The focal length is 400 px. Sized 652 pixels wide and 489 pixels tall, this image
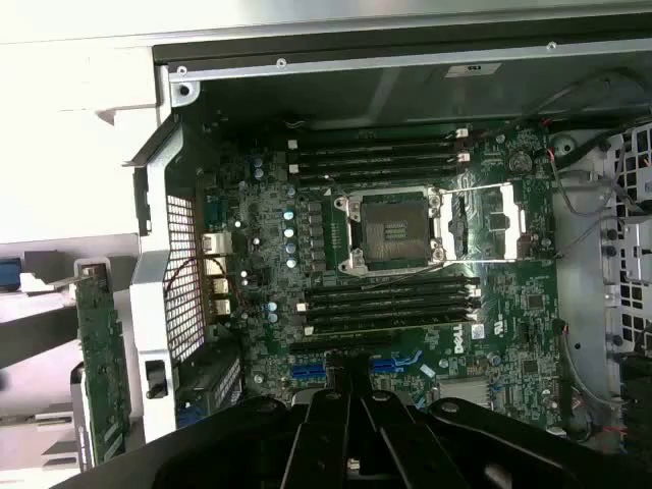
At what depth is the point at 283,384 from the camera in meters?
0.355

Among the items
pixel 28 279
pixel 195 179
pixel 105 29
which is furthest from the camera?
pixel 28 279

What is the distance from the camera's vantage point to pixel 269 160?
35.1cm

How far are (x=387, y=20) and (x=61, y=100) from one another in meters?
0.170

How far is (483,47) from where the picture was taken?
0.669 ft

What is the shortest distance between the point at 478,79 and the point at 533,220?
154mm

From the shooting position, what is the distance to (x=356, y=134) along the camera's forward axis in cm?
35.2

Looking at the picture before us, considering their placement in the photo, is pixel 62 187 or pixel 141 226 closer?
pixel 141 226

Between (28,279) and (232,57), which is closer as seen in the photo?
(232,57)

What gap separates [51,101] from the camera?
20.3 centimetres

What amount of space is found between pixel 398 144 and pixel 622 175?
20.3cm

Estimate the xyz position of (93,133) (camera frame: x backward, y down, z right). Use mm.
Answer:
(-366, -107, -214)

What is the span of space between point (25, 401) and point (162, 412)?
258mm

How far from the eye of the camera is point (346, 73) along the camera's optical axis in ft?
0.703

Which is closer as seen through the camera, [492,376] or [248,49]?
[248,49]

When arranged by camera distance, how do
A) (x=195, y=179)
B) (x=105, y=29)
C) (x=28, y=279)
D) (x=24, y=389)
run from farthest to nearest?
(x=24, y=389)
(x=28, y=279)
(x=195, y=179)
(x=105, y=29)

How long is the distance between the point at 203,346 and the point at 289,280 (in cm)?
9.2

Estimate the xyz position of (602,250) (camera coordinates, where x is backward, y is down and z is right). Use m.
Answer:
(-0.374, 0.001, 0.262)

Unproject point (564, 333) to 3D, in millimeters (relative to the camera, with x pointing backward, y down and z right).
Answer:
(-360, 76, 217)

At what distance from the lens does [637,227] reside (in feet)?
0.912

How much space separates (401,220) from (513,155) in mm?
115

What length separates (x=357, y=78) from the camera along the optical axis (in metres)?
0.236

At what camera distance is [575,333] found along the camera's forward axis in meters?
0.377
